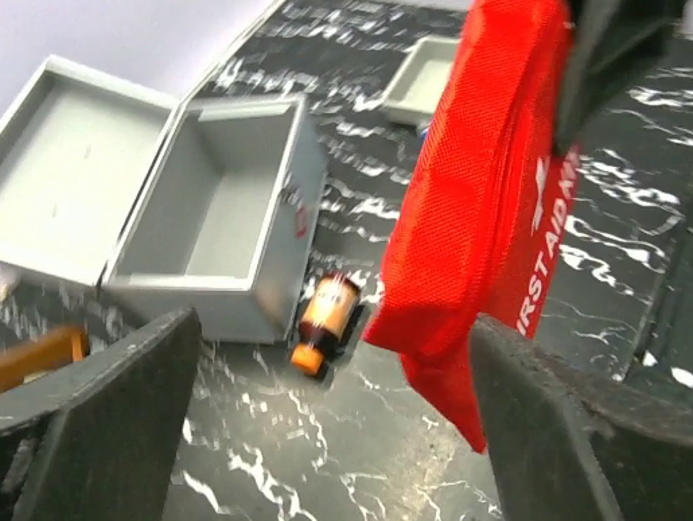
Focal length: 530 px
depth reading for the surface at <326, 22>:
874 mm
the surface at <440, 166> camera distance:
174 mm
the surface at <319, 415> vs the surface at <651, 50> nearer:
the surface at <651, 50>
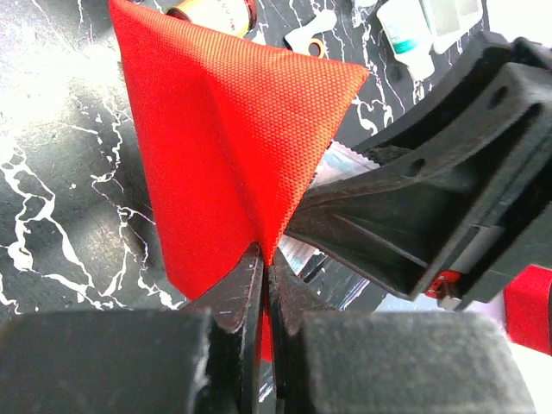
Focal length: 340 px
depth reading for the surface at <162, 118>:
147 mm
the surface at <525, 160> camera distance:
101 mm
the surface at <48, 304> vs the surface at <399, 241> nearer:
the surface at <399, 241>
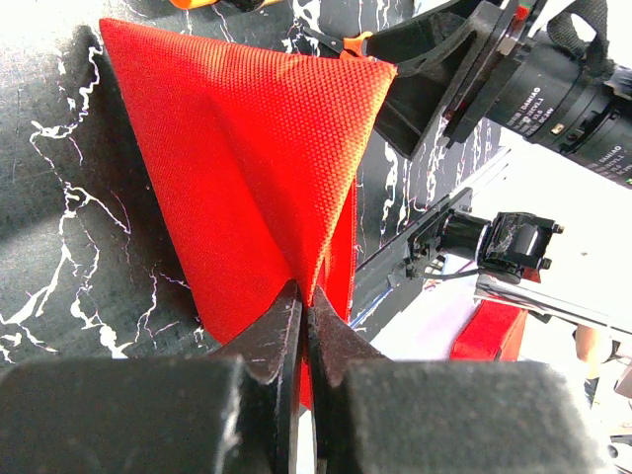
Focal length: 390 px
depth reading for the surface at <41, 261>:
180 mm
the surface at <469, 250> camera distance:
530 mm
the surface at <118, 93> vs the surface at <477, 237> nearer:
the surface at <118, 93>
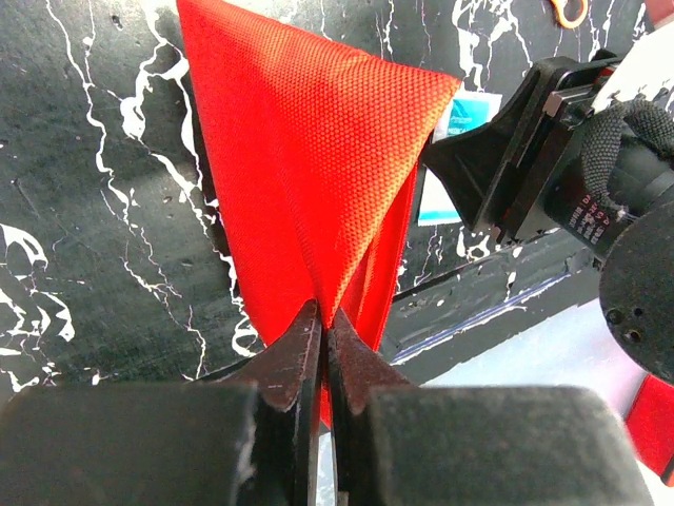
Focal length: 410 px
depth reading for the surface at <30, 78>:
189 mm
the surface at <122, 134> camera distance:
215 mm
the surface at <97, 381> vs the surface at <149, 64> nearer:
the surface at <149, 64>
